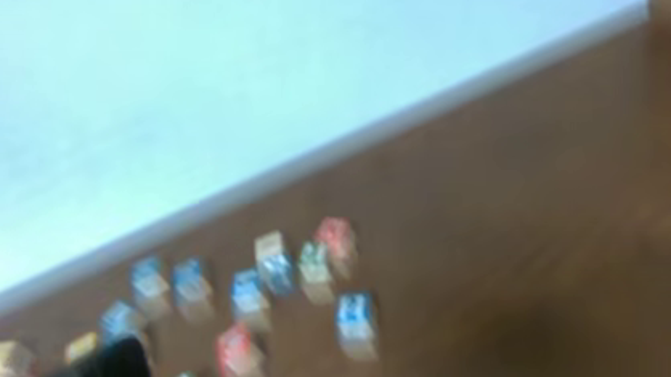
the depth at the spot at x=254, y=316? about 55.6 cm
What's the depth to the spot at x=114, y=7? about 56.2 cm
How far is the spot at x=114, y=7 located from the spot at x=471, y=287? about 45.9 cm
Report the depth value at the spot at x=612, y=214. about 48.4 cm
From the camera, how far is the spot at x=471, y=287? about 48.6 cm
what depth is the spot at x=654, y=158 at about 51.2 cm
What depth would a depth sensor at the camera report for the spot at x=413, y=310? about 49.3 cm
